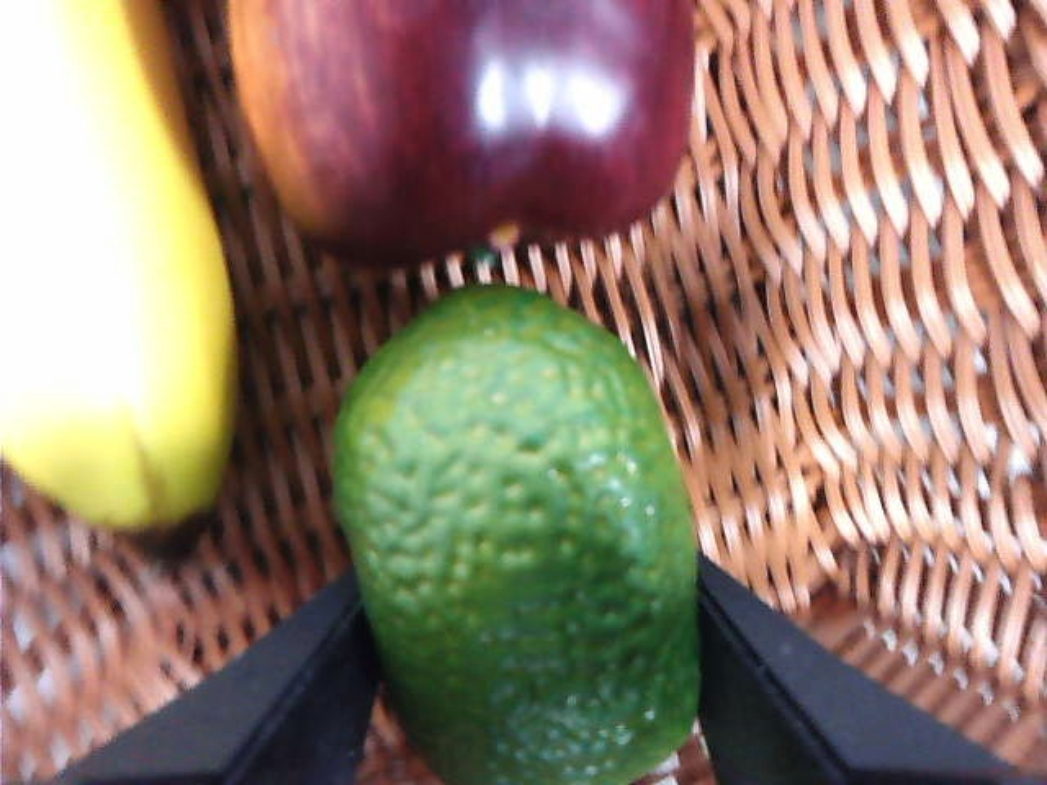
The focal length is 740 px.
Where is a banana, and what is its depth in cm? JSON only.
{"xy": [98, 278], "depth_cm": 10.1}
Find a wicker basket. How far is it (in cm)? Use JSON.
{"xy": [851, 327], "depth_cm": 13.8}
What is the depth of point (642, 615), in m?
0.087
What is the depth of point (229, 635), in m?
0.143
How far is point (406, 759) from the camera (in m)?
0.149
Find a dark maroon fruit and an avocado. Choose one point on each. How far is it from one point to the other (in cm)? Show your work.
Dark maroon fruit: pixel (476, 115), depth ≈ 8.7 cm
Avocado: pixel (516, 542), depth ≈ 8.2 cm
Gap in the image plane ≈ 4.9 cm
Depth gap = 8.7 - 8.2 = 0.5 cm
Straight-line distance = sqrt(gap in the image plane^2 + depth gap^2) = sqrt(4.9^2 + 0.5^2) = 4.9 cm
